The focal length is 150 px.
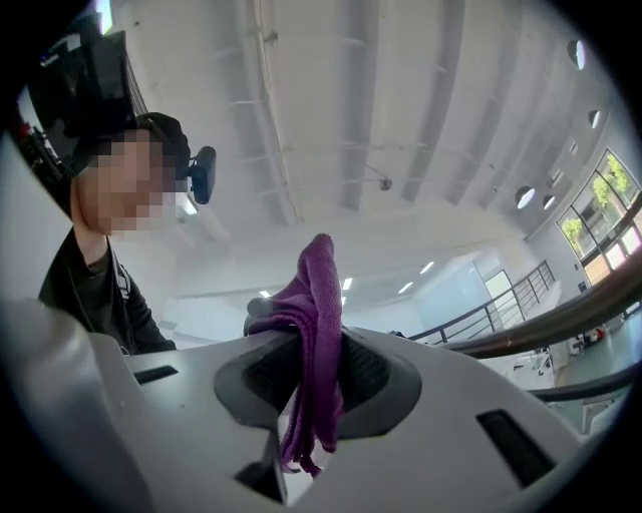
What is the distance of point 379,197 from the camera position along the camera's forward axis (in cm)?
320.2

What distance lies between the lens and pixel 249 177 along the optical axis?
224.2 cm

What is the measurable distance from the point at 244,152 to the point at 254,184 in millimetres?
575

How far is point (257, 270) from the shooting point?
2728 millimetres

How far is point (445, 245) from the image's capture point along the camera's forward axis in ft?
9.537

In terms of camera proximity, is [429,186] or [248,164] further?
[429,186]

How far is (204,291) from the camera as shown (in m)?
2.520

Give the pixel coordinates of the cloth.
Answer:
(316, 332)

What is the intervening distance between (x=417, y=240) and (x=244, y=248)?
3729 mm

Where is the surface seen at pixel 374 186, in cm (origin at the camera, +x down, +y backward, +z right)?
(-139.6, -292.7, 112.7)

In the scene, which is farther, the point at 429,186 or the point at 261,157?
the point at 429,186

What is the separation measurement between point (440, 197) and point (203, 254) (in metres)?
6.237

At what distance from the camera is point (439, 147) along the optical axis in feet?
7.519

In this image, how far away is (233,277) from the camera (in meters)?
2.663

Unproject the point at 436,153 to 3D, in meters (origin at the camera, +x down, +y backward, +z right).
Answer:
(-2.121, -2.403, 2.465)

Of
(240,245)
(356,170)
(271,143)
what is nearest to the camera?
(271,143)

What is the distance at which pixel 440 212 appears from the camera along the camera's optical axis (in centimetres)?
336.6

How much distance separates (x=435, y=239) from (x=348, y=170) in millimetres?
2494
